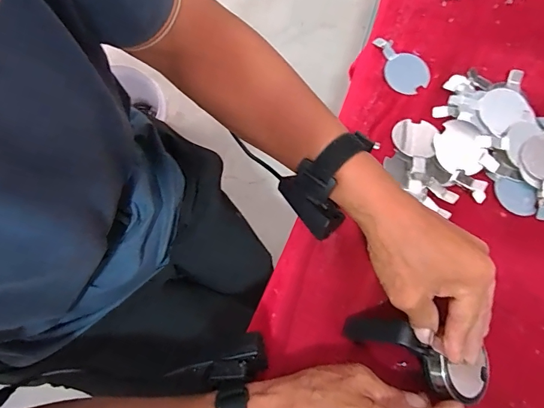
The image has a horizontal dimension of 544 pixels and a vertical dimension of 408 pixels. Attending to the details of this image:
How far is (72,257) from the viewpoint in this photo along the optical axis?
35.0 centimetres

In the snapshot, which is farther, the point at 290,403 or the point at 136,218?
the point at 136,218

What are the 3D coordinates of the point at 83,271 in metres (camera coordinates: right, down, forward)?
(-0.179, 0.065, 0.382)

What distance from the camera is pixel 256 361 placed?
37.3cm

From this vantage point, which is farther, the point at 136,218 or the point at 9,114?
the point at 136,218

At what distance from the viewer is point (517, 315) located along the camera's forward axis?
1.323ft

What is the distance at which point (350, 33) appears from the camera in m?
1.320

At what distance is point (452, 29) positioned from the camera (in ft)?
1.641

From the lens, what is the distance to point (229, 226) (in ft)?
1.785

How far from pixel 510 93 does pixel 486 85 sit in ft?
0.089

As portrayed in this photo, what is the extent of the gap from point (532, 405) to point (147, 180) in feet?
1.507

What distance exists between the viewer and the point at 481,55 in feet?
1.599

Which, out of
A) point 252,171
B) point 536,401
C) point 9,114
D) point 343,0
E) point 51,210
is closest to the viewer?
point 9,114

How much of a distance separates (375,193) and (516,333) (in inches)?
8.95

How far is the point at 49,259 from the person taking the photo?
0.323m

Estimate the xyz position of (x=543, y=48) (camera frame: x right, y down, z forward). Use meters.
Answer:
(0.329, -0.189, 0.491)

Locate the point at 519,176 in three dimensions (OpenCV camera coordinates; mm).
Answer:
(267, -30, 438)

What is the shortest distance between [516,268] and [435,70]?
0.242 meters

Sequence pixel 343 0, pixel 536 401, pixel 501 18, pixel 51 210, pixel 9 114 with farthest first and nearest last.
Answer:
pixel 343 0, pixel 501 18, pixel 536 401, pixel 51 210, pixel 9 114

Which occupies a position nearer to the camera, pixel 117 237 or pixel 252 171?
pixel 117 237

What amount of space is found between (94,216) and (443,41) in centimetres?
44.5

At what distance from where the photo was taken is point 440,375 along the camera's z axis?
1.158ft

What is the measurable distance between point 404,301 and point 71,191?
0.897 ft
